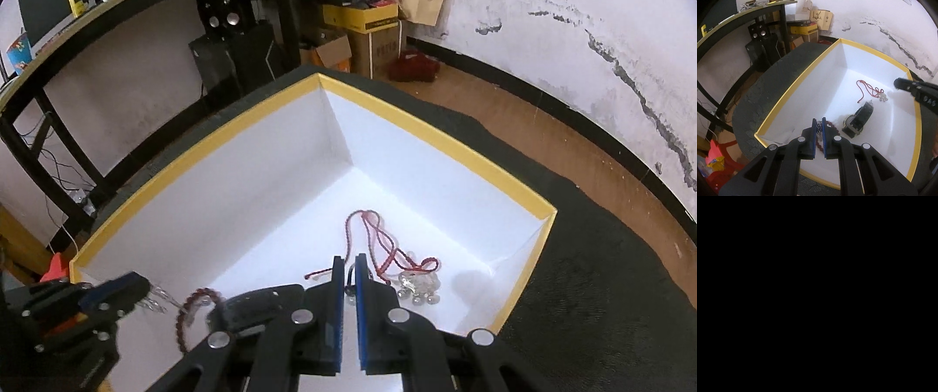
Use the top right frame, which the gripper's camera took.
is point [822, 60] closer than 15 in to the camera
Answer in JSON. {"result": true}
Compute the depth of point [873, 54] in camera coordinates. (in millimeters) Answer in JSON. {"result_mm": 212}
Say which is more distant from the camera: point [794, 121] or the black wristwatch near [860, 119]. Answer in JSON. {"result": "point [794, 121]"}
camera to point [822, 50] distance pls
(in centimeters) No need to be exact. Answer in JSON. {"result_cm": 38}
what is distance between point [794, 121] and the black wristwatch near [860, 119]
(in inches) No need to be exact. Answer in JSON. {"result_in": 5}
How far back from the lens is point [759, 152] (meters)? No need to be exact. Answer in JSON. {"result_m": 0.15}
